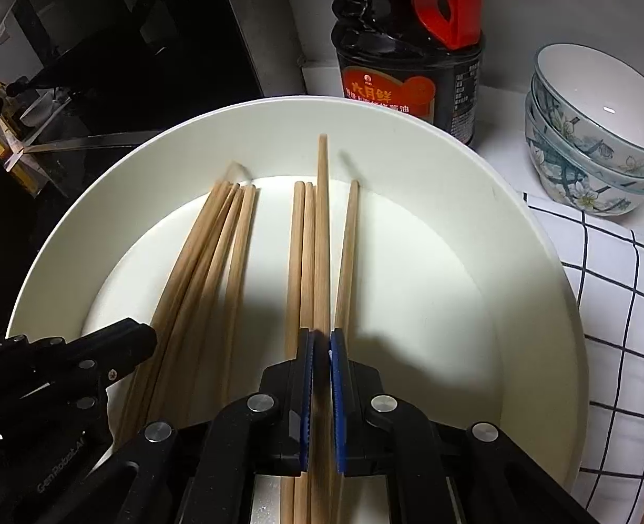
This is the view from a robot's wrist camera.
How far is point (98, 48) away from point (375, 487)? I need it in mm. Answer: roughly 442 mm
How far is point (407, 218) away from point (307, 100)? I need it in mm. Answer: roughly 88 mm
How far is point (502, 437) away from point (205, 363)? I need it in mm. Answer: roughly 142 mm
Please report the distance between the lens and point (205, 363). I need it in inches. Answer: roughly 6.2 in
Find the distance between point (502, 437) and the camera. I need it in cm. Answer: roughly 6.1 cm
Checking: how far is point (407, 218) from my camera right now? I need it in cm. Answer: roughly 17.7 cm
